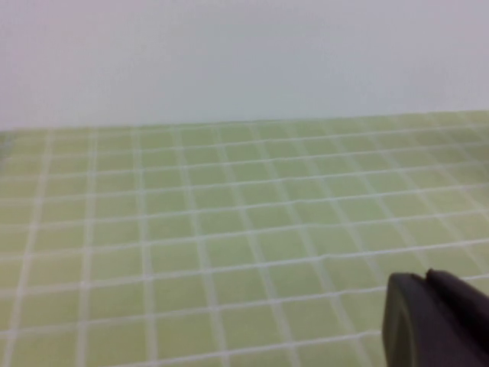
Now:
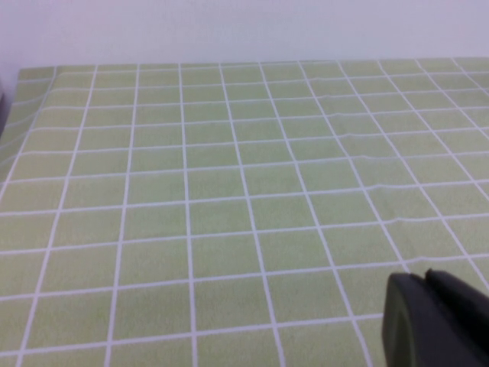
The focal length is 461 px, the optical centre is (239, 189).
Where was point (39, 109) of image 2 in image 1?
out of view
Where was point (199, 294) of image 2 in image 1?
out of view
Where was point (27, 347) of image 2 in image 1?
out of view
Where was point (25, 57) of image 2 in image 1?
out of view
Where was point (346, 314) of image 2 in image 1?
out of view
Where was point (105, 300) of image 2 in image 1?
out of view
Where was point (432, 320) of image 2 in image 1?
on the gripper
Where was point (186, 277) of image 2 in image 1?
out of view
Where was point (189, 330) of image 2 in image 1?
out of view
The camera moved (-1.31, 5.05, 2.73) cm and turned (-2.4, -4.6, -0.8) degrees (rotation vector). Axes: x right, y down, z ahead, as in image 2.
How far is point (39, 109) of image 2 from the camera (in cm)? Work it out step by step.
Match in image 1: out of view, so can't triangulate
Depth ≈ 53.6 cm
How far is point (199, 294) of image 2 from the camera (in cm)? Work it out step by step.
Match in image 1: out of view, so can't triangulate
Depth ≈ 34.1 cm
